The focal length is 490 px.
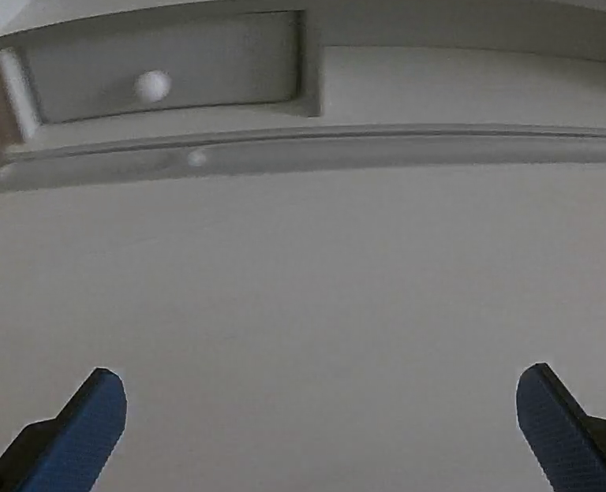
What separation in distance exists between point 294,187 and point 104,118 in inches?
7.10

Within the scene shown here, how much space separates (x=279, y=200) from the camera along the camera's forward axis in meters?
0.30

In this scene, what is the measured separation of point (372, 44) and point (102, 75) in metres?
0.27

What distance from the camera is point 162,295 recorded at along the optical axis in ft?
0.81

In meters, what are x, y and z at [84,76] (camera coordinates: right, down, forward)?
(-0.171, -0.131, 0.333)

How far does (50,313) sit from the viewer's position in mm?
235

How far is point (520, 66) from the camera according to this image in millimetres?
444

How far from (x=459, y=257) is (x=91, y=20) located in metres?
0.29

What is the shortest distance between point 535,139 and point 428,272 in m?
0.18

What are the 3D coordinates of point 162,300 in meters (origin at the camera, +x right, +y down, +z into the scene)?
(-0.073, 0.029, 0.244)

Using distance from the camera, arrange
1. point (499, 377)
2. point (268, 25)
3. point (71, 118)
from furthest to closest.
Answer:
1. point (71, 118)
2. point (268, 25)
3. point (499, 377)

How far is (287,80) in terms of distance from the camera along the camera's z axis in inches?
13.97

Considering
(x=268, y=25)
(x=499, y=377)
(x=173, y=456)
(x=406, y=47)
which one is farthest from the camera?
(x=406, y=47)

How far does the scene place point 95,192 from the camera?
304 millimetres

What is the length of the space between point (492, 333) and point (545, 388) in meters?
0.14

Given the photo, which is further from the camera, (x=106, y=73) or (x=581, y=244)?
(x=106, y=73)

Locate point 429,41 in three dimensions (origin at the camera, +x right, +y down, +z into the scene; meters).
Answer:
(0.131, -0.212, 0.459)

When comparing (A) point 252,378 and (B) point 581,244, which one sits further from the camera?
(B) point 581,244

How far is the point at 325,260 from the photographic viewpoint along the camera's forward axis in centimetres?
26.3

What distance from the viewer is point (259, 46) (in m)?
0.33

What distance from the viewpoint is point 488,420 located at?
0.641 feet

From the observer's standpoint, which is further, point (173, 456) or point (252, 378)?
point (252, 378)

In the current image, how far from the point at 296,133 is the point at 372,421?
0.22 m
